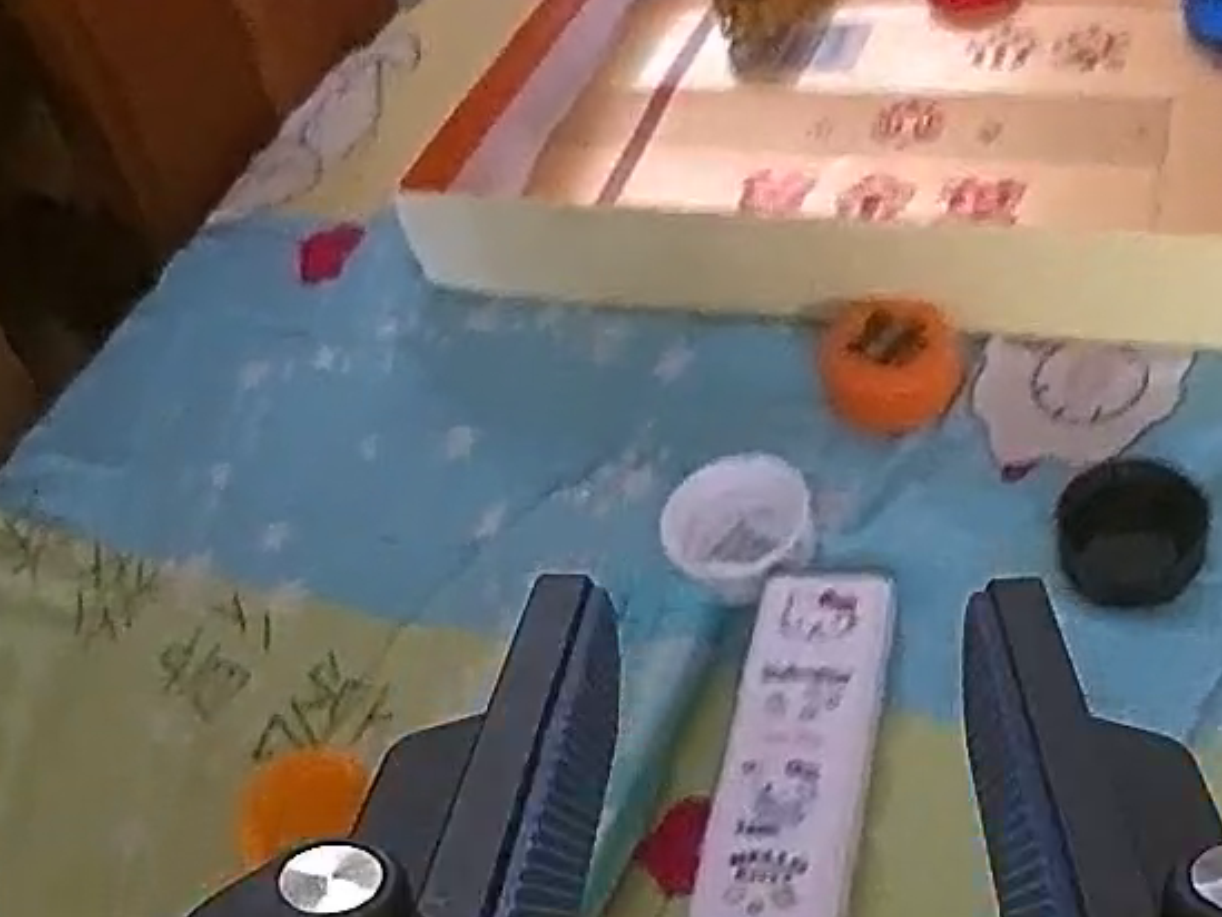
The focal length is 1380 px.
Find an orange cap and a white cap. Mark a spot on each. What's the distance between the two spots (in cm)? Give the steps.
Orange cap: at (889, 363), depth ≈ 30.0 cm
White cap: at (740, 519), depth ≈ 27.4 cm
Gap in the image plane ≈ 4.3 cm
Depth gap = 30.0 - 27.4 = 2.6 cm
Total distance = sqrt(gap in the image plane^2 + depth gap^2) = sqrt(4.3^2 + 2.6^2) = 5.0 cm
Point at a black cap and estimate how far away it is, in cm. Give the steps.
Pixel: (1134, 530)
Edges: (1053, 533), (1209, 533)
Size in the image = 1209 - 1053 = 156 px
Real size ≈ 3.0 cm
Distance from the camera = focal length * real size / size in the image = 1380 * 3.0 / 156 = 26.5 cm
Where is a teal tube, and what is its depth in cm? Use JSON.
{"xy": [655, 697], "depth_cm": 24.6}
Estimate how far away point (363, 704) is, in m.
0.263
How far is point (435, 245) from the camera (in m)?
0.350
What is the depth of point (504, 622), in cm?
27.6
